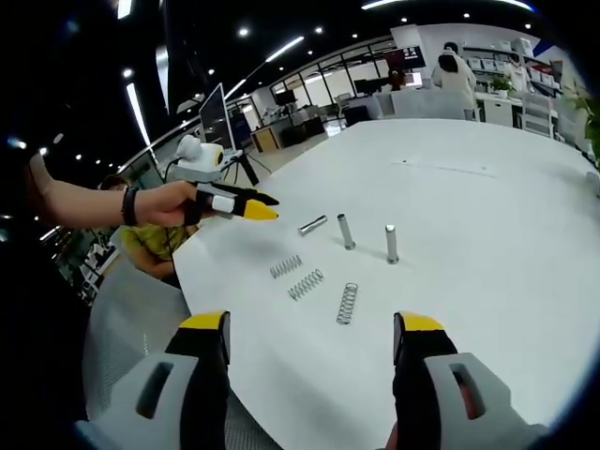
The distance from the camera to point [149, 280] is 0.323 m.
The camera depth at point [387, 194] is 0.376 m.
Point [261, 94] lies at roughly 5.087 m from the camera.
